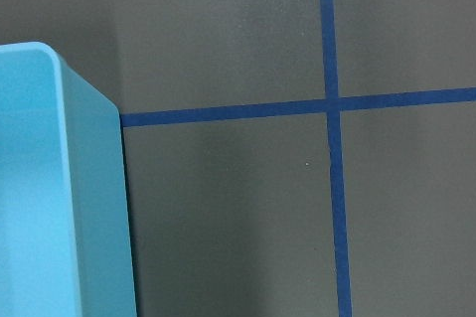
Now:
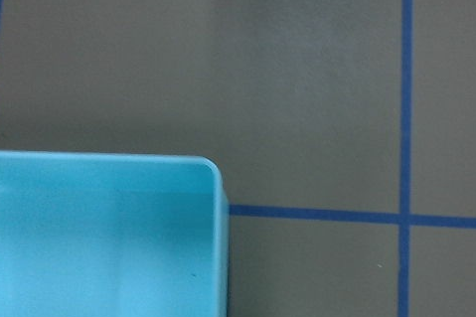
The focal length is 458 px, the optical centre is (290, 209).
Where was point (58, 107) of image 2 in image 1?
out of view
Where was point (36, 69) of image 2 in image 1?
out of view
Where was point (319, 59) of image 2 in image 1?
out of view
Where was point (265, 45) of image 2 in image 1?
out of view
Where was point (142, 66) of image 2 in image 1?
out of view
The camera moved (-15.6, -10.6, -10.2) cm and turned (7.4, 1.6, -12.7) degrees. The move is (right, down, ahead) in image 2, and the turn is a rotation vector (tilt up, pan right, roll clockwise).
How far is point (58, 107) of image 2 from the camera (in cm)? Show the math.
Same point in image 1: out of view, so can't triangulate
Depth ≈ 48.9 cm
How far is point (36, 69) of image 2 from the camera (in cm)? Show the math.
Same point in image 1: out of view, so can't triangulate
Depth ≈ 49.5 cm
